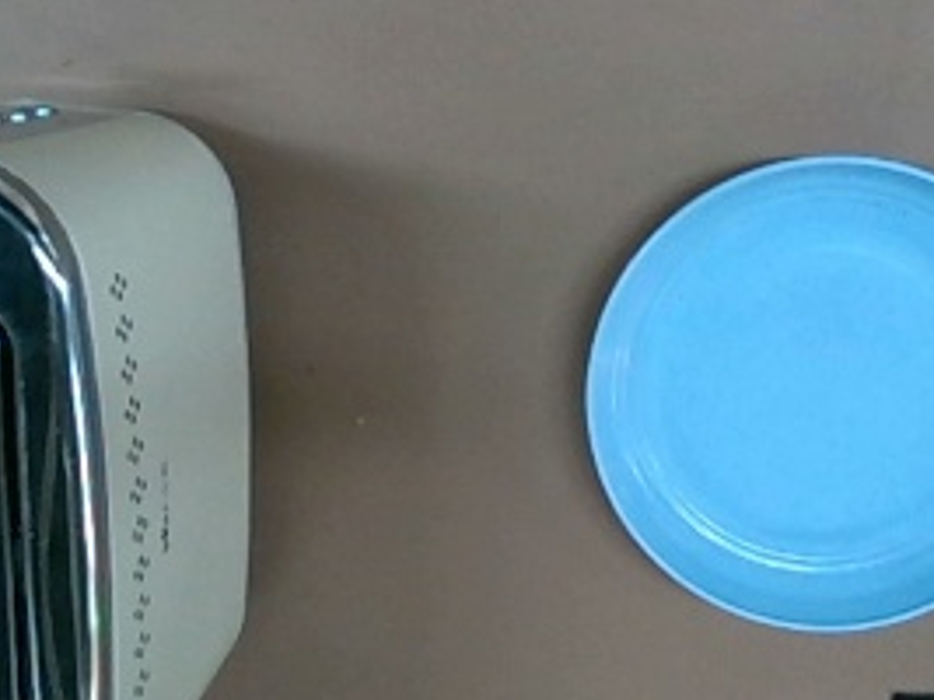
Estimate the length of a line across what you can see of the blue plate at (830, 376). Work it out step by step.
Real size ≈ 19.7 cm
Opposite edges: (834, 159), (834, 628)
Size in pixels = 628 − 159 = 469 px
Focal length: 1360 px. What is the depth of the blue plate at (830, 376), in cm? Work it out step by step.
Distance = focal length × real size ÷ size in pixels = 1360 × 19.7 ÷ 469 = 57.1 cm
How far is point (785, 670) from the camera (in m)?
0.589
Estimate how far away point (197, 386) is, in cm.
48.7
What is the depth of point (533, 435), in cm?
57.6
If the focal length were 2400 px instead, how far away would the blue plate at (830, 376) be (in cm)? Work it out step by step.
Distance = focal length × real size ÷ size in pixels = 2400 × 19.7 ÷ 469 = 100.8 cm
